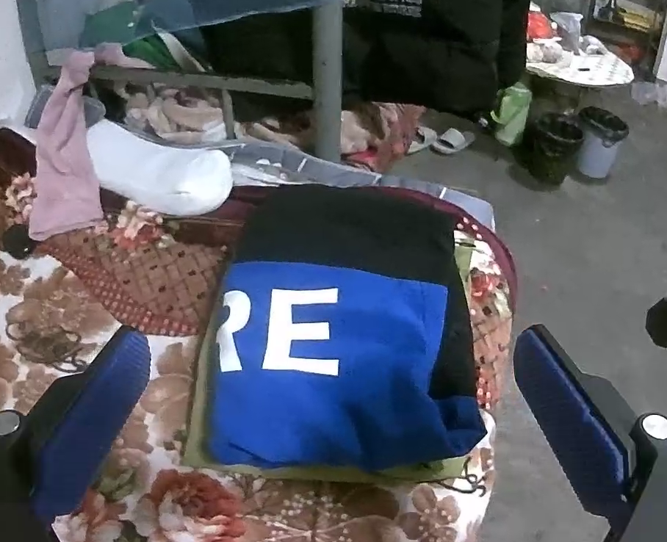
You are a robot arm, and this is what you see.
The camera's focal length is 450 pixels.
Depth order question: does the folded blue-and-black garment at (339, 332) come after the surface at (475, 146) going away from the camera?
No.
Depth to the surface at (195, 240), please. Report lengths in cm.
Approximately 77 cm.
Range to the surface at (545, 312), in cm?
Approximately 140 cm.
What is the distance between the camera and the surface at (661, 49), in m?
Approximately 2.61 m.
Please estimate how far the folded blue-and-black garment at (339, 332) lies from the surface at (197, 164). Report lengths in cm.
Approximately 49 cm.
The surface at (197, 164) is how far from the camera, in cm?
Approximately 80 cm.
